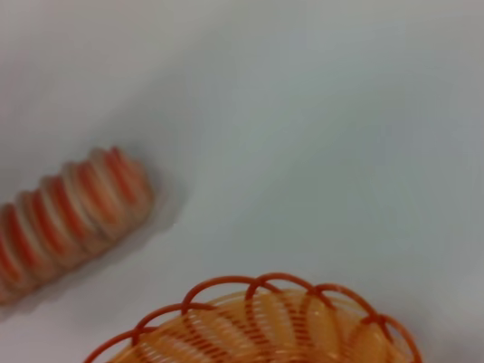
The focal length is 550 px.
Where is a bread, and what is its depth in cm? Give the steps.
Pixel: (63, 219)
Edges: (40, 180), (86, 262)
Size in the image = √((86 − 40)² + (262 − 180)²) = 94 px
Real size ≈ 6.2 cm
Distance from the camera = focal length × real size ÷ size in the image = 550 × 6.2 ÷ 94 = 36.3 cm
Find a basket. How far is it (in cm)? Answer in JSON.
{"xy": [263, 355], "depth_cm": 28.1}
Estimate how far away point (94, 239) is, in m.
0.35
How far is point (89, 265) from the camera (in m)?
0.36
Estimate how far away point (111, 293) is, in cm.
34.1
